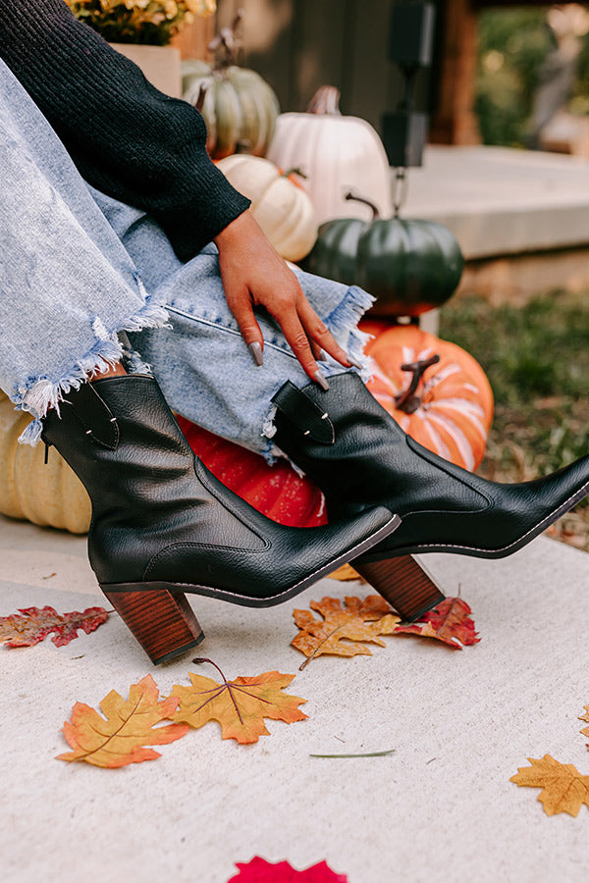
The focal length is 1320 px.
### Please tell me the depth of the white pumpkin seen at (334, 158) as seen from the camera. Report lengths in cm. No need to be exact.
197 centimetres

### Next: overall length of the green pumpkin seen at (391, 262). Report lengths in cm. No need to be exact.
19 centimetres

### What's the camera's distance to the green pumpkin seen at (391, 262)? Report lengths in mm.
1693 millimetres

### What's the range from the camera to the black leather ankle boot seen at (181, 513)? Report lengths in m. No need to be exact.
1.15 metres

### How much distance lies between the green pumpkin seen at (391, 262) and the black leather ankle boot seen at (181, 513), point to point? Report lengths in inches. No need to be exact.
26 inches

